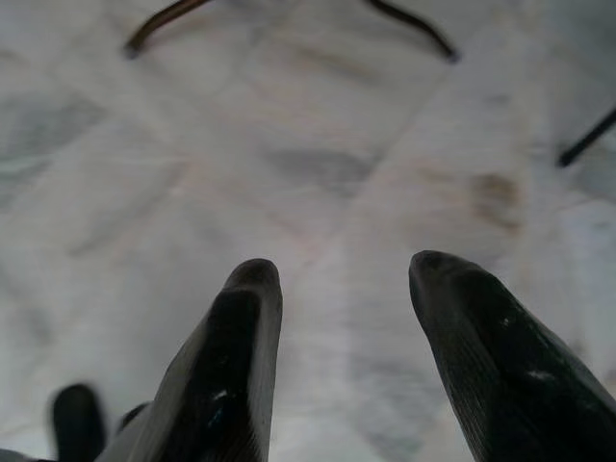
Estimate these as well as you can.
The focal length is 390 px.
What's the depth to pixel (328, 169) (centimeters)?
72.3 centimeters from the camera.

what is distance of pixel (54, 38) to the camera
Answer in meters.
0.781 meters.

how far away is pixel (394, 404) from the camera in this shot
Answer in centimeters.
Pixel (394, 404) sits about 59.9 centimeters away.

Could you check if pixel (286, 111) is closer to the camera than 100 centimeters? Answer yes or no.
Yes

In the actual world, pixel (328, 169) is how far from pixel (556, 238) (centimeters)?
Best guess: 45.8 centimeters.

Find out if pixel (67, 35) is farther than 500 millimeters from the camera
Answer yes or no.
Yes

